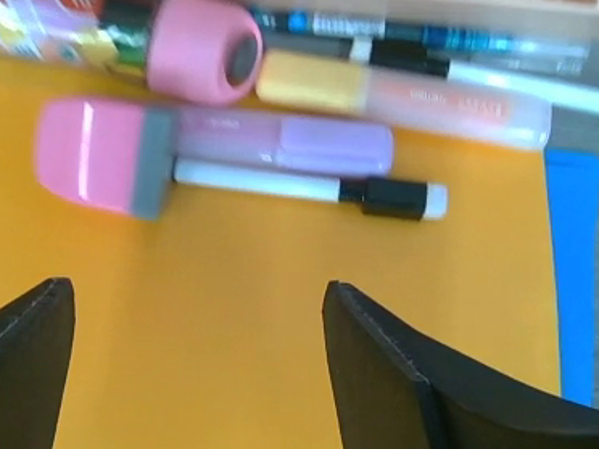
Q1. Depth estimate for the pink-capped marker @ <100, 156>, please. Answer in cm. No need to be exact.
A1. Approximately 24cm

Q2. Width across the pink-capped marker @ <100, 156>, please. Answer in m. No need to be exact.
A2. Approximately 0.05m

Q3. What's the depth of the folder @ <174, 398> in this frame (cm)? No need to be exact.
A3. Approximately 24cm

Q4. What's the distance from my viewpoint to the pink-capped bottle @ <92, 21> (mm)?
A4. Approximately 246mm

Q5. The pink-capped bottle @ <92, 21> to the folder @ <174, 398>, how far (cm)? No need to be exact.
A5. Approximately 15cm

